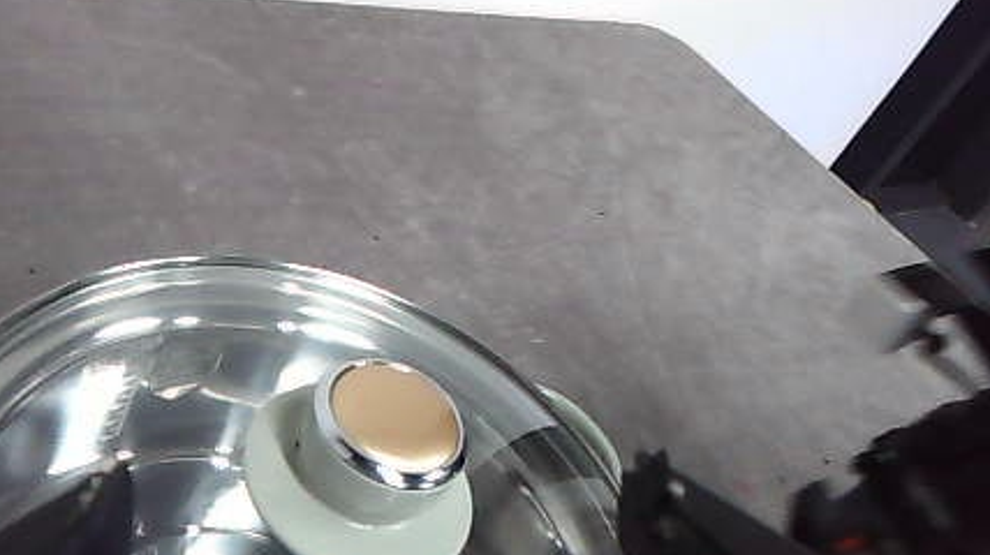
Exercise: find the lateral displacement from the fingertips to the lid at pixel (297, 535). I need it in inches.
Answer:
Left: 0.9 in.
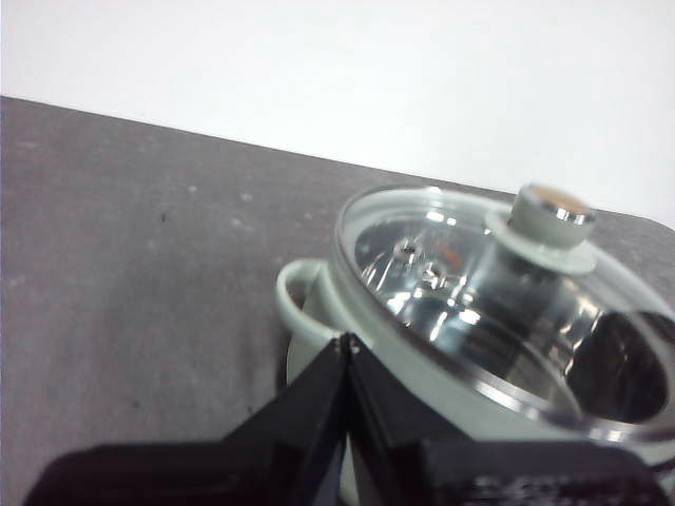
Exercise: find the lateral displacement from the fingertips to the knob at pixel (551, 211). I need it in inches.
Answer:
Right: 4.5 in.
